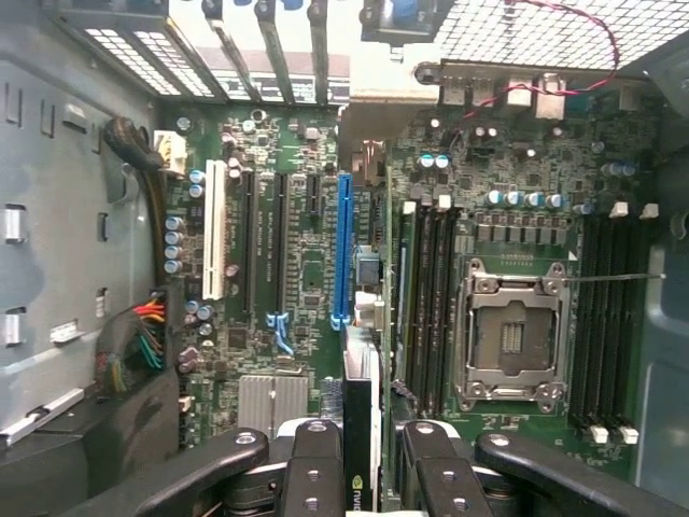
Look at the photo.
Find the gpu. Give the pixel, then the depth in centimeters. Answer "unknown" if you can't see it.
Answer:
(x=360, y=414), 12.2 centimetres
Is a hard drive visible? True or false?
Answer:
False
